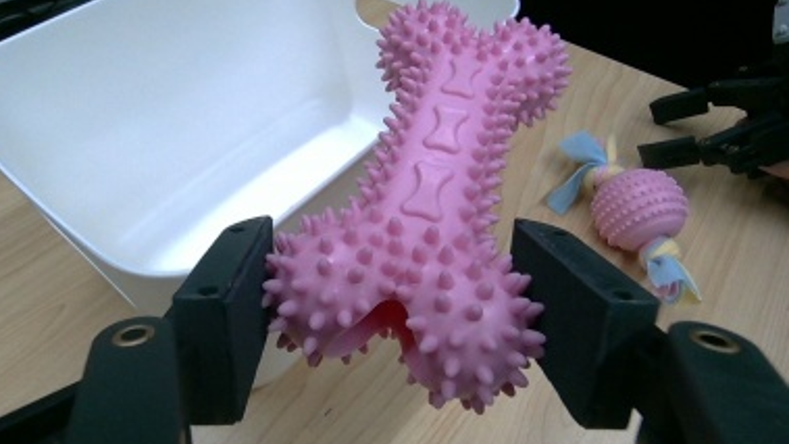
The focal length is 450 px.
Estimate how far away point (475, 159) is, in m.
0.095
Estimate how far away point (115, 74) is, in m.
0.264
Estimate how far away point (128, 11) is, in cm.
25.3
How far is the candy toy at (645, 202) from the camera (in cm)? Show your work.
Actual size ≈ 5.7 cm
Endpoints: (611, 245), (667, 176)
Size in pixels = √((667 - 611)² + (245 - 176)²) = 89 px
Distance from the camera = focal length · actual size / size in pixels = 450 · 5.7 / 89 = 28.8 cm
